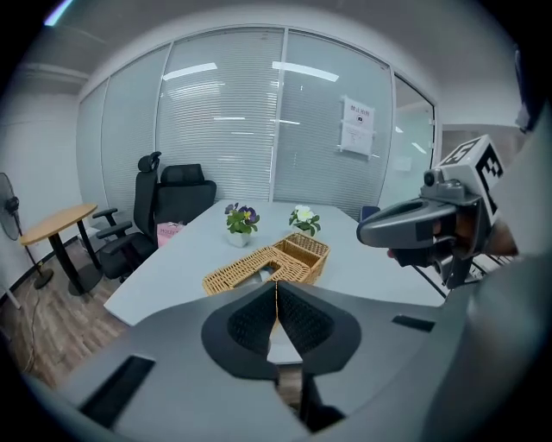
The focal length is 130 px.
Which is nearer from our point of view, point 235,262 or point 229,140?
point 235,262

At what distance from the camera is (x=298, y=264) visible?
0.866 ft

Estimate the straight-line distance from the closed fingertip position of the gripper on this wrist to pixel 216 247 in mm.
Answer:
407

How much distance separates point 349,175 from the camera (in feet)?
3.406

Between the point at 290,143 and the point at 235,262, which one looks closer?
the point at 235,262

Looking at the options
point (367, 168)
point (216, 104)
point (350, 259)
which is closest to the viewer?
point (350, 259)

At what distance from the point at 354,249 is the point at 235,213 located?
50.3 centimetres

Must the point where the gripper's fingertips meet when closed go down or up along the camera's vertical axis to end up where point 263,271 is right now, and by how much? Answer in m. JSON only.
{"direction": "down", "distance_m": 0.062}

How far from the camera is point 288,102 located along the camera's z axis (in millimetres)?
810

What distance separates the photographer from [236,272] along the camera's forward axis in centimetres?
23.2

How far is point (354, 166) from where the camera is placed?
39.69 inches

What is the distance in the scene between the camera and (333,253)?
0.470 meters

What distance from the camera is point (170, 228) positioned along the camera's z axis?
2.280 feet

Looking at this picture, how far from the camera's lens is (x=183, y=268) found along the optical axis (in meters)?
0.327

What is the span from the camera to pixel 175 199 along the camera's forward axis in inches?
33.18

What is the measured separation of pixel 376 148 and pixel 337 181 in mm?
524

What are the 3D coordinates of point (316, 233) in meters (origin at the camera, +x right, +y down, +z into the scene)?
(0.202, 0.071, 0.610)

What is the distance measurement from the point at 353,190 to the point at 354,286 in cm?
101.9

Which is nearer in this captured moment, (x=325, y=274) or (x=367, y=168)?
(x=325, y=274)

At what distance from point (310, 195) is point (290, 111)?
70.5 centimetres

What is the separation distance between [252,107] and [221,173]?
57.4 cm

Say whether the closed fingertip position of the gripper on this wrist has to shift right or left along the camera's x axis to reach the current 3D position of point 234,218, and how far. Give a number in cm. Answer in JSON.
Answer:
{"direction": "left", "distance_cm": 14.1}

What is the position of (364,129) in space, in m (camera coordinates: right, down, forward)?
(0.781, -0.788, 0.874)

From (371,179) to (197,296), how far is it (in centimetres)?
147.6

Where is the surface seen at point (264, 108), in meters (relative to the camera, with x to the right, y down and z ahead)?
(-0.082, -0.847, 0.819)

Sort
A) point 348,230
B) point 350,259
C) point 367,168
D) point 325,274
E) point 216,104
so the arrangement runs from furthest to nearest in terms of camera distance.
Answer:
point 367,168 > point 216,104 > point 348,230 > point 350,259 > point 325,274

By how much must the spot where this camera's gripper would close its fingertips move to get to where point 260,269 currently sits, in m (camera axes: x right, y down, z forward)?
(-0.039, 0.059, 0.165)
